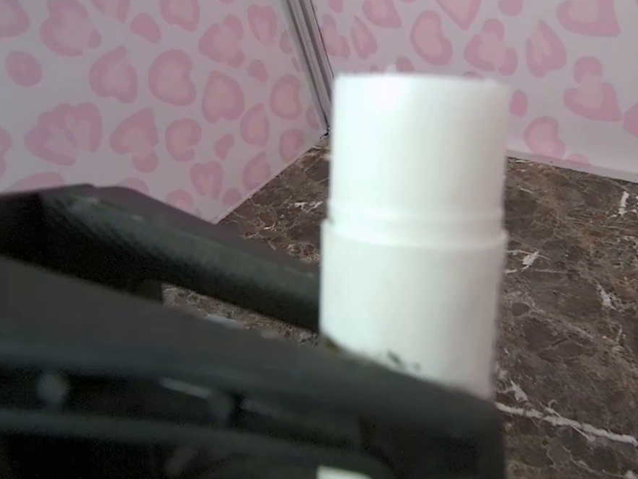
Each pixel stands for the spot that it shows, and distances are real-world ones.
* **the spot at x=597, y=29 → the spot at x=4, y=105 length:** 0.667 meters
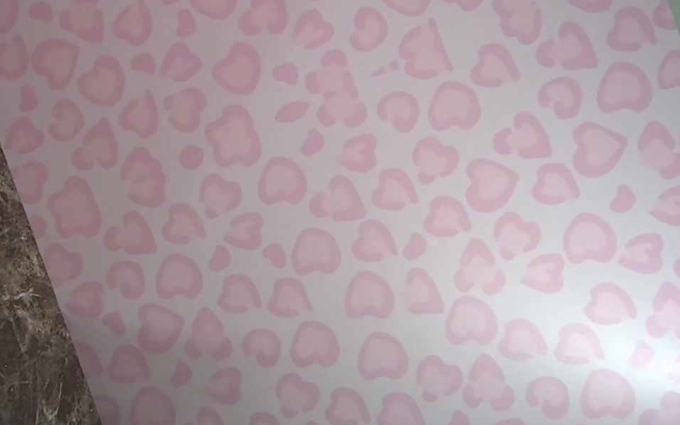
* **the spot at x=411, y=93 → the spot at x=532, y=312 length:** 0.340 meters
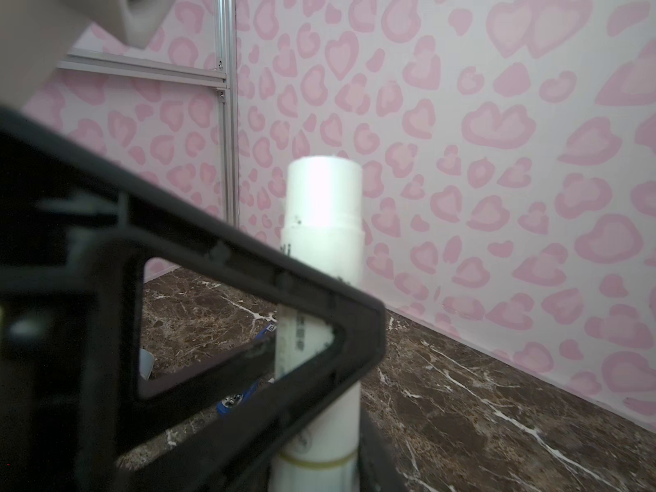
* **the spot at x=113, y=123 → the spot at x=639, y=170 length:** 0.865 meters
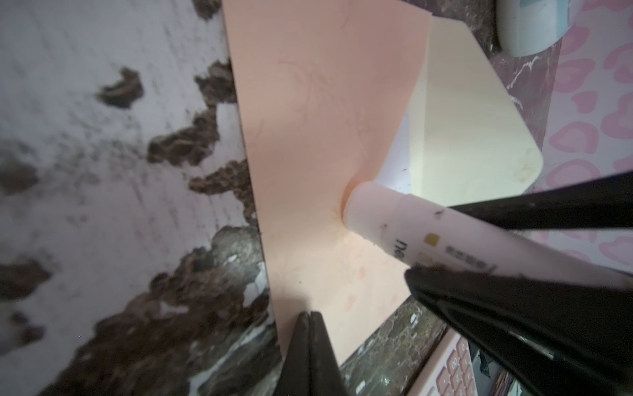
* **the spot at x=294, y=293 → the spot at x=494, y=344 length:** 0.066 meters
